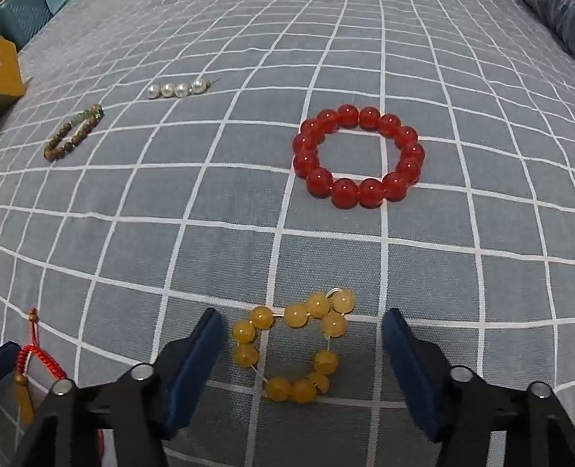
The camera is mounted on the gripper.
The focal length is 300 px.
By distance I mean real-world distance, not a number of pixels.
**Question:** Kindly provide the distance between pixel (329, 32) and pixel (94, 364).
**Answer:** 329 millimetres

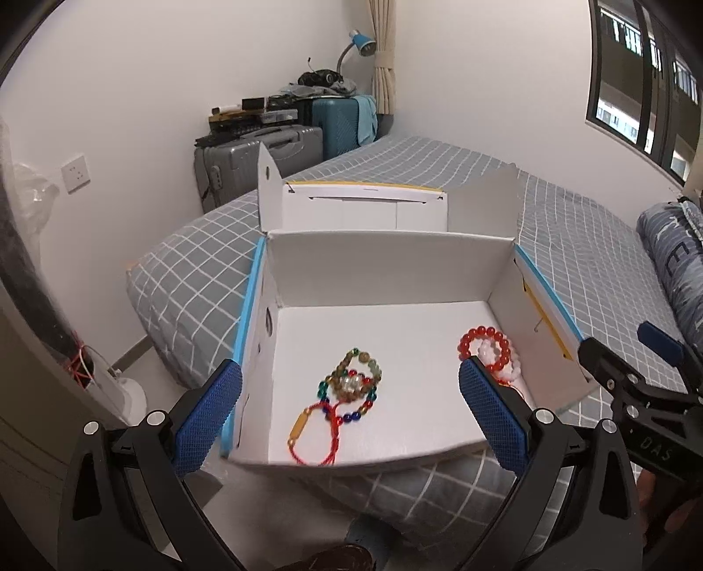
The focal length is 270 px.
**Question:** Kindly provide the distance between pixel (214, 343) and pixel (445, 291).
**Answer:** 334 millimetres

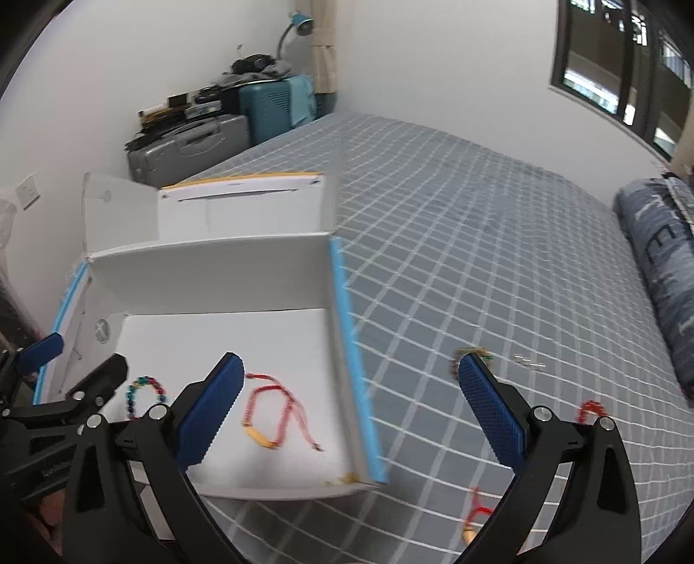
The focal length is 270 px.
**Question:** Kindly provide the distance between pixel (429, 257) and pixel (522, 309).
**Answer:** 193 millimetres

